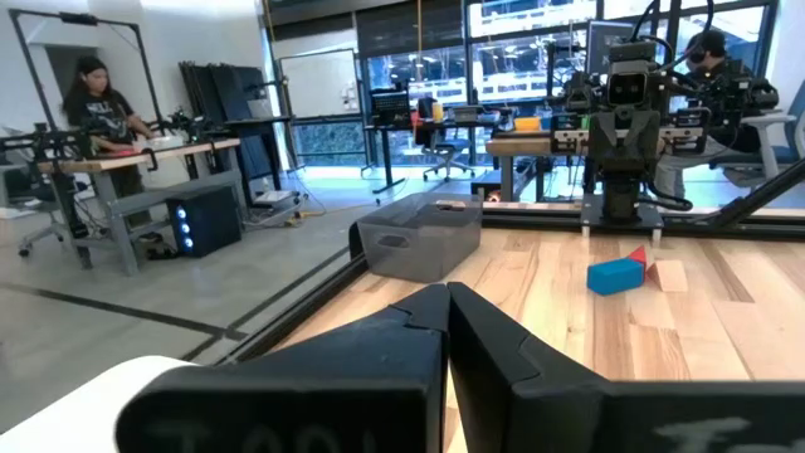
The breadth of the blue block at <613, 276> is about 4.0 centimeters.
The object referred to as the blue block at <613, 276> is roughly 7.3 centimeters long.
